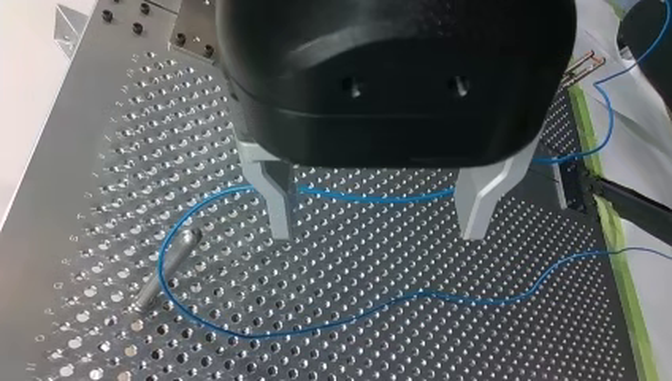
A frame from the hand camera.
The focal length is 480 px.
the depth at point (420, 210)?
Maybe 23.9 inches.

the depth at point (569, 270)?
Maybe 28.2 inches.

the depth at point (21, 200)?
Maybe 15.0 inches.

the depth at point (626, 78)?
Maybe 45.2 inches.

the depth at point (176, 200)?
Maybe 17.6 inches.

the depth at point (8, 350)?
Maybe 13.4 inches.

